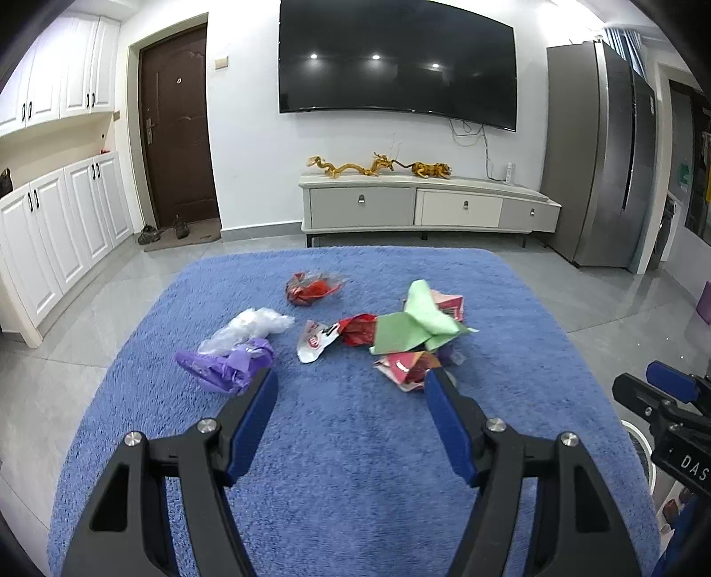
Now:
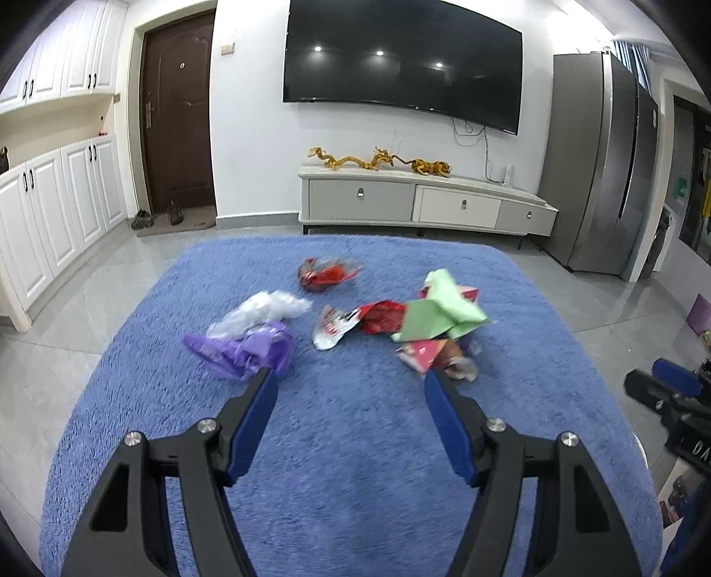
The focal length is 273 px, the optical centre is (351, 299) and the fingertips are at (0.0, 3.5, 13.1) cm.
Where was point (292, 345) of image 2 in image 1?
[276, 360]
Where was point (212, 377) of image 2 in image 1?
[203, 390]
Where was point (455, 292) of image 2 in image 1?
[432, 303]
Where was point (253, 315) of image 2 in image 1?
[241, 332]
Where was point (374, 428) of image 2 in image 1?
[350, 439]
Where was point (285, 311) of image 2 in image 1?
[269, 327]
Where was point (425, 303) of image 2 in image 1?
[400, 316]
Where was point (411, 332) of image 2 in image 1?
[384, 346]
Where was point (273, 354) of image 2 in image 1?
[254, 370]
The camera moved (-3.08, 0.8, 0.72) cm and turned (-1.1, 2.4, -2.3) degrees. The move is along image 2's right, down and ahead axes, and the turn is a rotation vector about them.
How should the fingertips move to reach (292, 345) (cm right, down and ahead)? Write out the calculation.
Match in image 1: (276, 360)
Lens distortion: too large to triangulate
Depth by eye ~ 25.4 cm
Right of the camera ~ -5.6 cm
Down from the camera ~ 4.5 cm
From the fingertips = (right, down, depth) - fingertips = (-5.6, 4.5, 25.4) - (0.0, 3.5, 13.1) = (-5.6, 1.0, 12.3) cm
Between the fingers? no
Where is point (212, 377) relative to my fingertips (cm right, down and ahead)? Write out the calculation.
Match in image 1: (203, 390)
Lens distortion: too large to triangulate
Depth by eye ~ 21.5 cm
Right of the camera ~ -12.4 cm
Down from the camera ~ 7.0 cm
From the fingertips = (right, down, depth) - fingertips = (-12.4, 7.0, 21.5) - (0.0, 3.5, 13.1) = (-12.4, 3.5, 8.4) cm
Between the fingers? no
